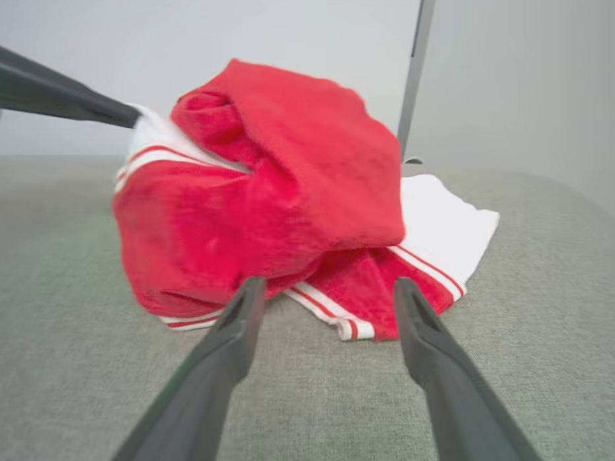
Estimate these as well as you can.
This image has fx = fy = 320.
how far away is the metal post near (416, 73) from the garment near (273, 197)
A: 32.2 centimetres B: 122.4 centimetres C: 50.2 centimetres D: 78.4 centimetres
C
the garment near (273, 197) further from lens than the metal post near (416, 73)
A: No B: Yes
A
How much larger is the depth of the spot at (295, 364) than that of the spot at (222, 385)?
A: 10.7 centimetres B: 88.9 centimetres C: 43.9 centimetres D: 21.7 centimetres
A
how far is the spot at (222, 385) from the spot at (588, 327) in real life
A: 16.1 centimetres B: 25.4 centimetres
B
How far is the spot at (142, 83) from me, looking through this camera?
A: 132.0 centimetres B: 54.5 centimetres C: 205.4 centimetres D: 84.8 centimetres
B
